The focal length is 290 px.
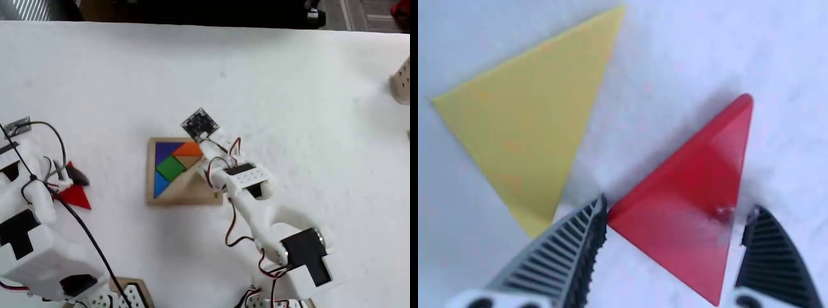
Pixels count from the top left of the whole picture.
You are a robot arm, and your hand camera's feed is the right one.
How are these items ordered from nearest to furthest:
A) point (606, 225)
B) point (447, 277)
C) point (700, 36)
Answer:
point (700, 36) < point (606, 225) < point (447, 277)

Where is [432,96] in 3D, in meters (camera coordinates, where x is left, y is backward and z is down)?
(0.064, -0.098, -0.019)

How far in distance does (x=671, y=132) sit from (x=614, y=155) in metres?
0.022

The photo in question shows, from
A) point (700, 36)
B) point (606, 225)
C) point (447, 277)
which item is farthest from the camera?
point (447, 277)

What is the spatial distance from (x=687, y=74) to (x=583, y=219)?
0.061m

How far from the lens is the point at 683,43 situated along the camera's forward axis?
0.290ft

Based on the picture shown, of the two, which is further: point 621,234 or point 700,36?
point 621,234

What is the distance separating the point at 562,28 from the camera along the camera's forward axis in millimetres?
88

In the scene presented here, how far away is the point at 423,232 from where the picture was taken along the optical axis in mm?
123

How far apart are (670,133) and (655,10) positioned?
0.039 m

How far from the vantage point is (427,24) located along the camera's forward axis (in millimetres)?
88

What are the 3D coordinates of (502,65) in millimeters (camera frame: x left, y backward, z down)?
(39, -93, -29)

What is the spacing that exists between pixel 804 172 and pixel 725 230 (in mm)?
36

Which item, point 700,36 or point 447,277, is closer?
point 700,36

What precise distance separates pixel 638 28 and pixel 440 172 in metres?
0.091

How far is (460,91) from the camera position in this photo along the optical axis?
98 mm

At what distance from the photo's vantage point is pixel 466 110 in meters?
0.101

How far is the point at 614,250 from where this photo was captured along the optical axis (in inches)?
5.04

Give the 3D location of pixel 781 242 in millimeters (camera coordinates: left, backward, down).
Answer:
(-51, -94, 29)

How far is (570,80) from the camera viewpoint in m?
0.095

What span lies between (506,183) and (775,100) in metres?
0.102

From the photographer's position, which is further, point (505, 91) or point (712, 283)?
point (712, 283)

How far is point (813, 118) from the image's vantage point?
0.098 meters
